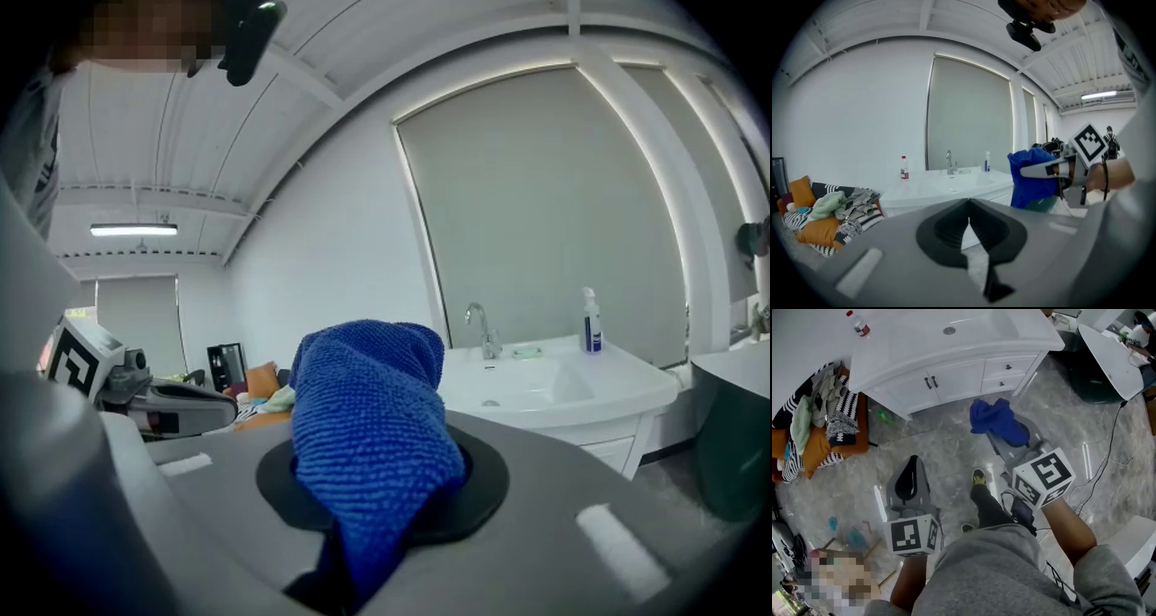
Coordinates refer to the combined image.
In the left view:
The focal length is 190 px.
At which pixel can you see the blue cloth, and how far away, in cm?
(368, 433), 4.2 cm

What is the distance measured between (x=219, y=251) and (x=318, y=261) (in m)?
3.079

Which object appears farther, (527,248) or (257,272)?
(257,272)

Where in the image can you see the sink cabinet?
(559, 401)

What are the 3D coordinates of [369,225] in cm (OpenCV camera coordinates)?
(-10.1, -53.6, 114.7)

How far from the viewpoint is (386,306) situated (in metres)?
1.114

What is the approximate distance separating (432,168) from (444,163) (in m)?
0.087

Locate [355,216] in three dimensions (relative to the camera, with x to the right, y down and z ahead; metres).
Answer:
(-0.201, -0.631, 1.207)

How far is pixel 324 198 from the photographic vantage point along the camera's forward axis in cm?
138.2

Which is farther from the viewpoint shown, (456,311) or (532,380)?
(456,311)

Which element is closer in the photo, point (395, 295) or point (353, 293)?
point (395, 295)

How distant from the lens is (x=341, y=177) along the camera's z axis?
4.149ft

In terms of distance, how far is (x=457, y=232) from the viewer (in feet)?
3.277

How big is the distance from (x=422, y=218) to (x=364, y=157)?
65.7cm

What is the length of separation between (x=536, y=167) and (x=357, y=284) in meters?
1.301

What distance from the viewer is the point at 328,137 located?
132.9 cm

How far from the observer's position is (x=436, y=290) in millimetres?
1079

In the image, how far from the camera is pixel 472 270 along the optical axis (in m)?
0.978

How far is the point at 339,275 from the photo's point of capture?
1317 millimetres
